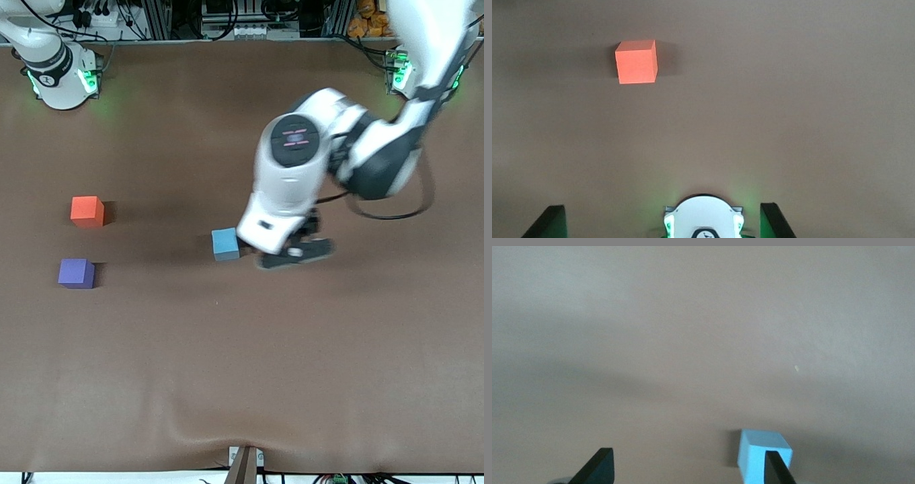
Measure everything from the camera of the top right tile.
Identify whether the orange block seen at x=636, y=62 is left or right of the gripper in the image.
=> Left
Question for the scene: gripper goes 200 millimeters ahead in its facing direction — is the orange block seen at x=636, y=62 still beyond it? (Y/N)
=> Y
